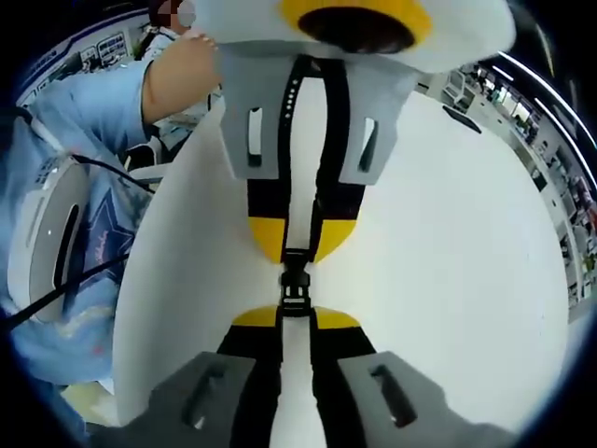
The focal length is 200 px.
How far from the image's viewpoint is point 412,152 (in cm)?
22.5

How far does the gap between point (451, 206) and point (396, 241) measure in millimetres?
107

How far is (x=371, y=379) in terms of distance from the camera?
43mm

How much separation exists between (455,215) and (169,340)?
30.1 centimetres

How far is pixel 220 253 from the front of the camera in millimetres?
141

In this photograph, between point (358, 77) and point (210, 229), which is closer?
point (358, 77)

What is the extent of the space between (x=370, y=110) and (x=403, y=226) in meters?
0.13

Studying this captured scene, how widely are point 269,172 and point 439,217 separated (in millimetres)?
187

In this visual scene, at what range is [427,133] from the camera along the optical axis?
0.27 metres

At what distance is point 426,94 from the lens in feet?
7.08

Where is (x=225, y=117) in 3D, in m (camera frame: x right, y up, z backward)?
(-0.029, 0.043, -0.069)

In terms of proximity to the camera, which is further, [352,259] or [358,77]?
[352,259]

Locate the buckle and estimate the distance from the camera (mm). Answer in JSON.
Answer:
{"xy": [295, 280], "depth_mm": 127}

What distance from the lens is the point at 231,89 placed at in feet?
0.20

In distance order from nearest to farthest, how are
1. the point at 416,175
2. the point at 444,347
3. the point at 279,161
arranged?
the point at 279,161 → the point at 444,347 → the point at 416,175

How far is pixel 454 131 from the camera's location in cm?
30.3

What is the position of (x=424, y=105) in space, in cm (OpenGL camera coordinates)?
(31.5, 28.6, -34.9)

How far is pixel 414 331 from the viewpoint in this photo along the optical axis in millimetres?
114

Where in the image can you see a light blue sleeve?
(84, 121)
